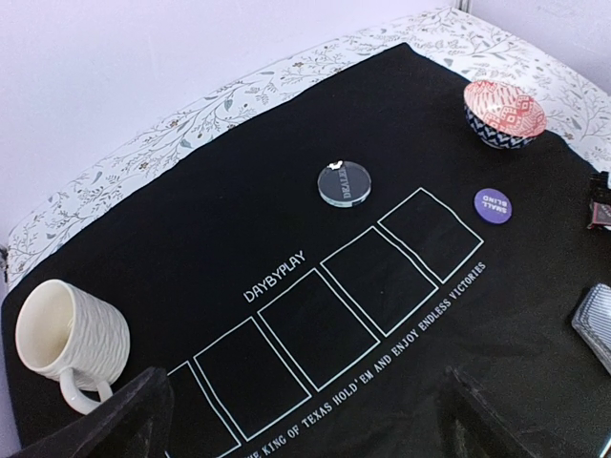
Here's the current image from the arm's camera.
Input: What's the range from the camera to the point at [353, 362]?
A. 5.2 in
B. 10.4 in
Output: B
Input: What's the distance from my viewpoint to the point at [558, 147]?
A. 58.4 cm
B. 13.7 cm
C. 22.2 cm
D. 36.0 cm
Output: D
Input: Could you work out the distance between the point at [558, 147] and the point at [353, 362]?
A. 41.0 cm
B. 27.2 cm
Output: A
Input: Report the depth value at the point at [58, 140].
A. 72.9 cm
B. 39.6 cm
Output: B
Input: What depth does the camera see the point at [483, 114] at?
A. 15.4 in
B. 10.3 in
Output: A
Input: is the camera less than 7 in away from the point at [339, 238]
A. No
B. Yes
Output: A
